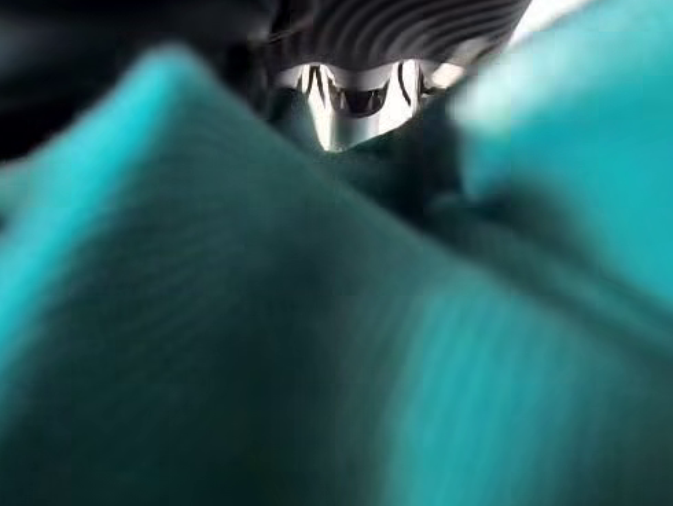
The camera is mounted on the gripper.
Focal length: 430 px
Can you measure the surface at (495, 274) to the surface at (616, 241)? About 0.019 metres
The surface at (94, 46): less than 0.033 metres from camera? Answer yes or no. No
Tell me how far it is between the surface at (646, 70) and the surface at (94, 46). About 0.088 metres
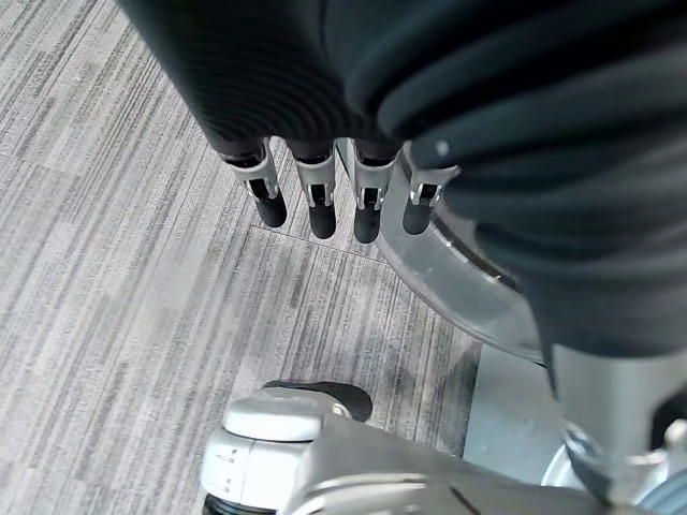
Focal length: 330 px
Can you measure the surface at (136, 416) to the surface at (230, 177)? About 0.414 metres
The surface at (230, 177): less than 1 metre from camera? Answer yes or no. Yes
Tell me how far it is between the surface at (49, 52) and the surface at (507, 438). About 1.022 metres
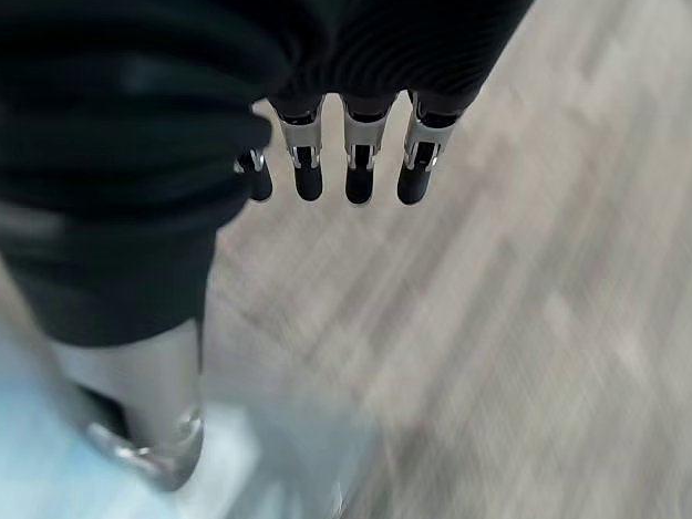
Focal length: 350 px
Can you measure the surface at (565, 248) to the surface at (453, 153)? About 0.293 metres
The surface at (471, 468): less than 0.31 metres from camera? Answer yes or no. No
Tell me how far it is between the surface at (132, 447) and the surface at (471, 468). About 0.568 metres
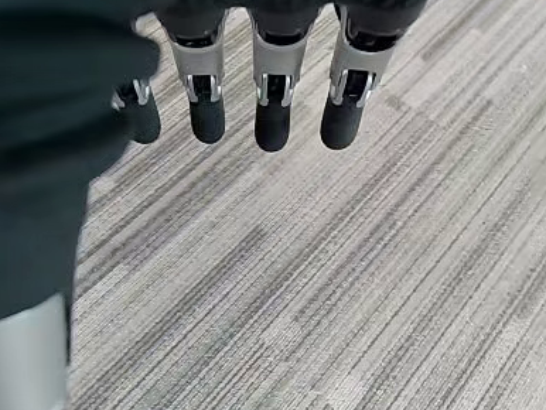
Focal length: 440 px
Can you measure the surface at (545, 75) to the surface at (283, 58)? About 0.827 metres
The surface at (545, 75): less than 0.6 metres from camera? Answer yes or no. No
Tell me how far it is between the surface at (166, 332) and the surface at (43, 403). About 0.503 metres
